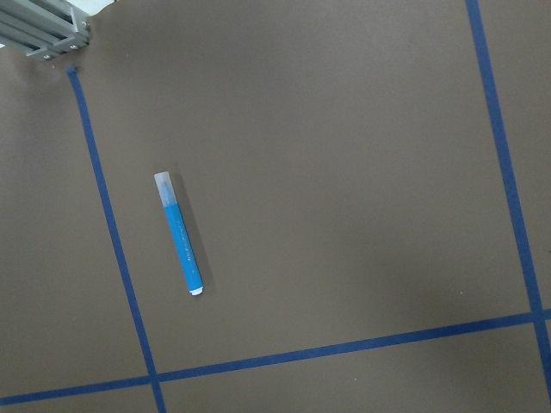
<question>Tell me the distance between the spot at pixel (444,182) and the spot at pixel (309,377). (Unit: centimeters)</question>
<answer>It's about 23.6 cm.</answer>
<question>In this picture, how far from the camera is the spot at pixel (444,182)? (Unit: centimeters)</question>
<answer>Roughly 37.0 cm.</answer>
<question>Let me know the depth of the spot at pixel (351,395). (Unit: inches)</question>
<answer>It's 15.8 in away.</answer>
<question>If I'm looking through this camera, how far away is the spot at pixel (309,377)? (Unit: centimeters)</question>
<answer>It's about 40.8 cm away.</answer>
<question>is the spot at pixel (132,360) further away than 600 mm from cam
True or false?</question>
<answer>false</answer>
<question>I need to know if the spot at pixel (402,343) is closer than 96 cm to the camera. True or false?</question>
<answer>true</answer>
